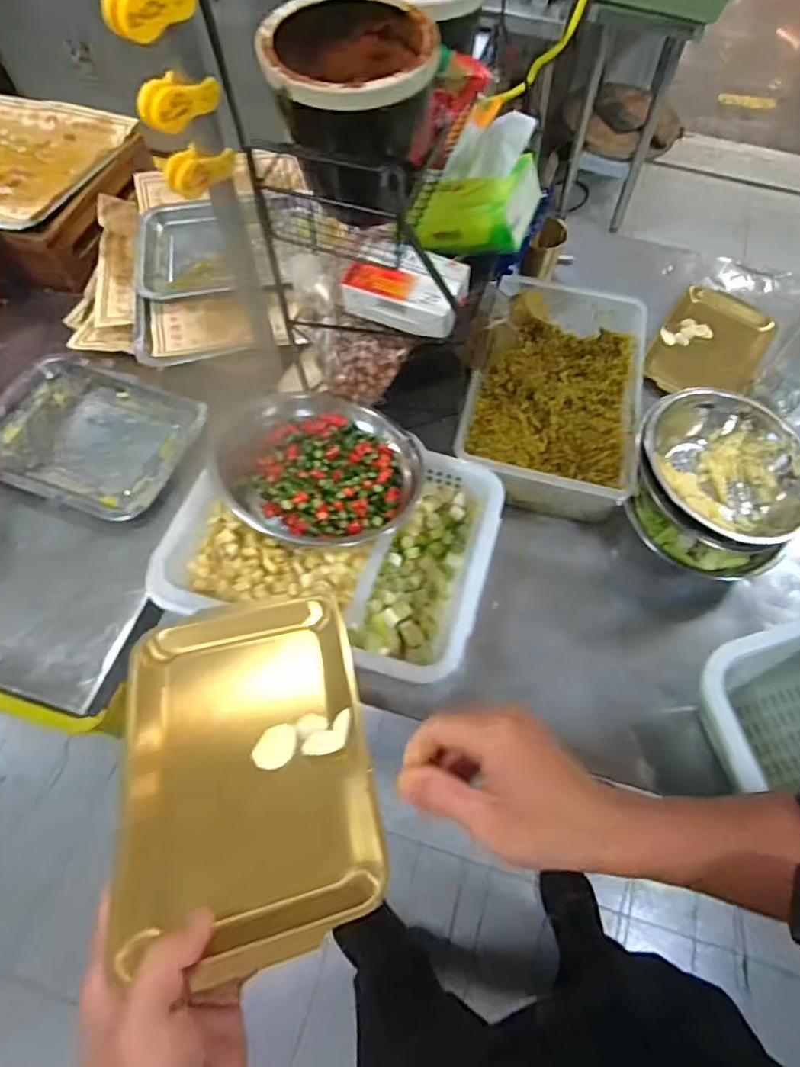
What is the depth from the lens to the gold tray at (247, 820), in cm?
38.1
